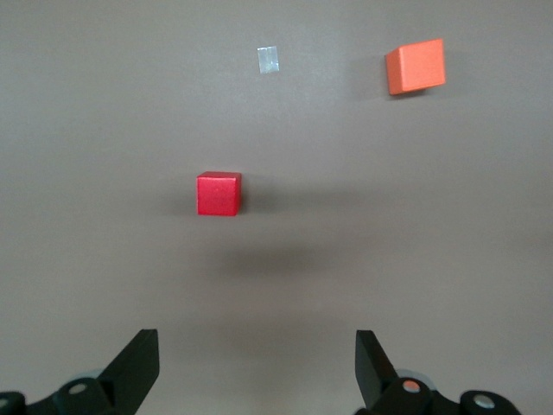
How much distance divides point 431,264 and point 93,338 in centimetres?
51.8

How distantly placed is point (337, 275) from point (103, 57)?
0.423m

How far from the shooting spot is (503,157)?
0.448m

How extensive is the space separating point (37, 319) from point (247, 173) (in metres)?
0.389

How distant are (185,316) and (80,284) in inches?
6.27

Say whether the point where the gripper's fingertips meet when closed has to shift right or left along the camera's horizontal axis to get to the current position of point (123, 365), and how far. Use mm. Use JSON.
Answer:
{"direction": "left", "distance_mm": 45}

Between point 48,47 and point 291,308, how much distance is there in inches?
18.49

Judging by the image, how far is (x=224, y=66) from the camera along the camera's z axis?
16.51 inches

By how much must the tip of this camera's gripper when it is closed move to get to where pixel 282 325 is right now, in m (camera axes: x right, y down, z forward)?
(0.016, 0.110, 0.339)

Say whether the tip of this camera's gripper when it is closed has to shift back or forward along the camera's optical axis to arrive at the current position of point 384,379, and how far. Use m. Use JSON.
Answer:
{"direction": "back", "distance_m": 0.051}

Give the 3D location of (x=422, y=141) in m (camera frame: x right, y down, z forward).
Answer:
(0.189, -0.093, 0.442)

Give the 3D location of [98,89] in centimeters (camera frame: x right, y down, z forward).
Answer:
(-23.1, -15.6, 42.5)

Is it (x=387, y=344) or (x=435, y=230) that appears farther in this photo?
(x=387, y=344)

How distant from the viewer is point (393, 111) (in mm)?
433

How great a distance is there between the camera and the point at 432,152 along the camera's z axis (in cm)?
44.5

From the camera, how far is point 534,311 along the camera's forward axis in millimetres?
501

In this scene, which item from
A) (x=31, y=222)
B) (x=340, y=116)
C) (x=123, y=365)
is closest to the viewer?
(x=123, y=365)

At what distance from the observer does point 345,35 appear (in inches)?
16.21

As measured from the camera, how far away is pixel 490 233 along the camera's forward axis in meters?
0.472

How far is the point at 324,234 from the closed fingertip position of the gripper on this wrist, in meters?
0.317

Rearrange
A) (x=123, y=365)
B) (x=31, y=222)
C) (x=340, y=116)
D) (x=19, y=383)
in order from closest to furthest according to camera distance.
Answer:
(x=123, y=365)
(x=340, y=116)
(x=31, y=222)
(x=19, y=383)

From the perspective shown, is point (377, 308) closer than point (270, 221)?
No

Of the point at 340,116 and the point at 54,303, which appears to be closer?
the point at 340,116

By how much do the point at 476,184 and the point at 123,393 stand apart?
0.481 metres

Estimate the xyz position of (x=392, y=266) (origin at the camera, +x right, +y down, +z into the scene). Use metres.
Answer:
(0.164, 0.080, 0.483)

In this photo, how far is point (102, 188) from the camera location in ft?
1.491

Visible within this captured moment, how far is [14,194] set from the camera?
0.456 m
